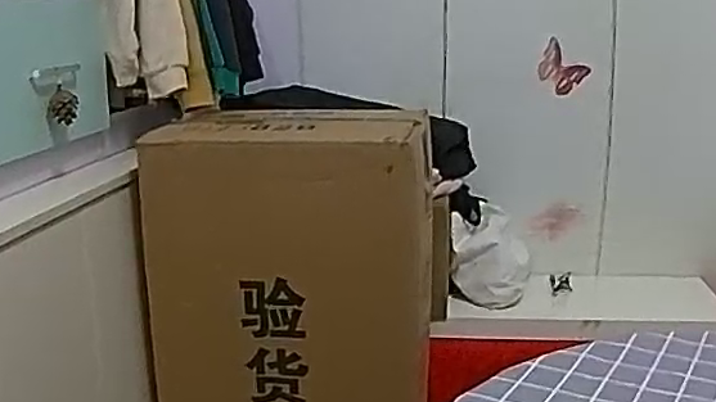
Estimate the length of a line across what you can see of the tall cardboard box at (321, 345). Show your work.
True size ≈ 45.5 cm
Endpoints: (154, 357), (426, 339)
Size in the image = √((426 − 154)² + (357 − 339)²) = 273 px
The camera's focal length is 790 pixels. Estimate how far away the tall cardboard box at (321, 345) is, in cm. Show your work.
Depth = focal length × true size / size in the image = 790 × 45.5 / 273 = 131.7 cm
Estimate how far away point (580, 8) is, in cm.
167.6
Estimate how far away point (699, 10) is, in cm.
160.3
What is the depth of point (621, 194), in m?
1.753
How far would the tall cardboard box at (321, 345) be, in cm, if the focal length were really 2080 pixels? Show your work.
Depth = focal length × true size / size in the image = 2080 × 45.5 / 273 = 346.7 cm
